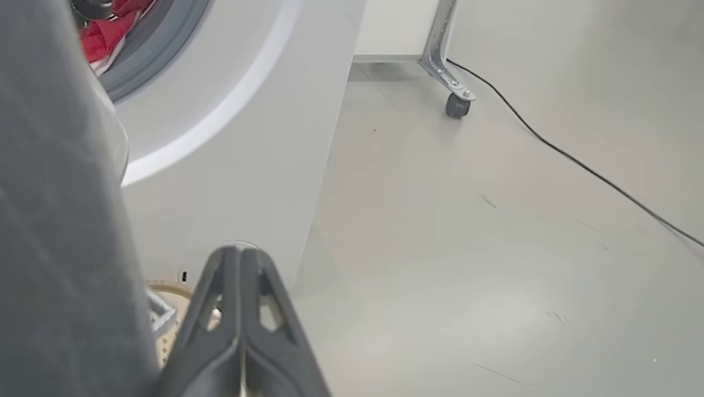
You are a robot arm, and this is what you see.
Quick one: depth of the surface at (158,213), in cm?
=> 51.6
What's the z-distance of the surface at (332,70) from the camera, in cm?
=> 47.2
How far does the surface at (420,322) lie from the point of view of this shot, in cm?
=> 82.2
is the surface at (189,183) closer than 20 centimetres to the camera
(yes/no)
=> No
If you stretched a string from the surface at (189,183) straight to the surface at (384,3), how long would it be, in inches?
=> 32.6
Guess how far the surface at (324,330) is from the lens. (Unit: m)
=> 0.734
